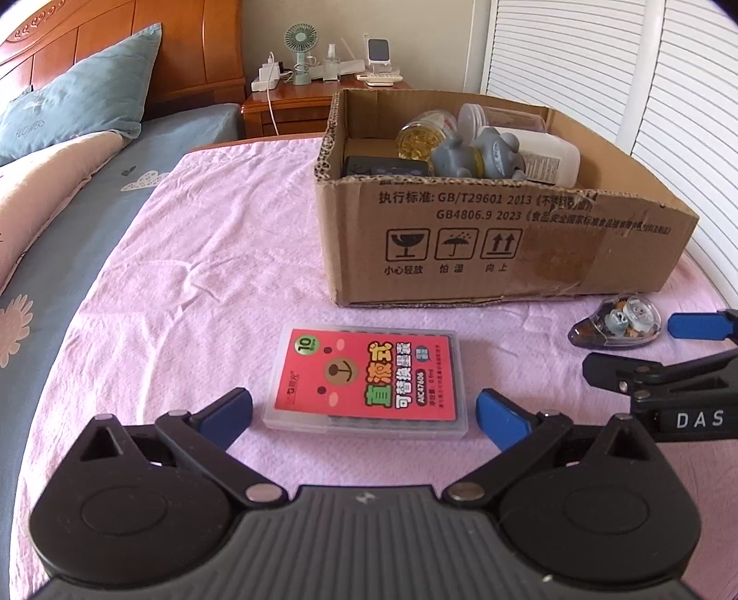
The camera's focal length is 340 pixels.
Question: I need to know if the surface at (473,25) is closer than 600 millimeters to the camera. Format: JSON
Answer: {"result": false}

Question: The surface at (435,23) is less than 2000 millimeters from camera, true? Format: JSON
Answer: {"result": true}

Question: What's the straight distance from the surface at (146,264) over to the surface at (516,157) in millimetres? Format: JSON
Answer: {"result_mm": 280}

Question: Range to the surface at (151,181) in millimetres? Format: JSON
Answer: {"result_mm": 501}

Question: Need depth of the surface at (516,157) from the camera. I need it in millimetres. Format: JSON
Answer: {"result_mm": 210}

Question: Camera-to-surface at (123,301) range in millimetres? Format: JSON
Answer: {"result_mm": 193}

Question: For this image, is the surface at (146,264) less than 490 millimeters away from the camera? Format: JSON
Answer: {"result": true}

